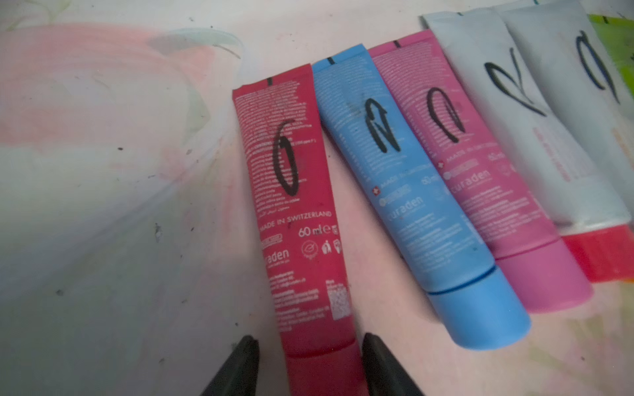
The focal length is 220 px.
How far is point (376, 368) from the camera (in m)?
0.073
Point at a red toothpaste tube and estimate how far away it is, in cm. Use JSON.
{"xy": [299, 223], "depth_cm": 8.9}
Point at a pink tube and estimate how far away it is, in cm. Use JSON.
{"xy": [480, 171], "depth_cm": 9.8}
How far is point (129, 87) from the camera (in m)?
0.125
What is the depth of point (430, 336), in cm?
10.1
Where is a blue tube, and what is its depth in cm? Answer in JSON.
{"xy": [404, 192], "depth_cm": 9.6}
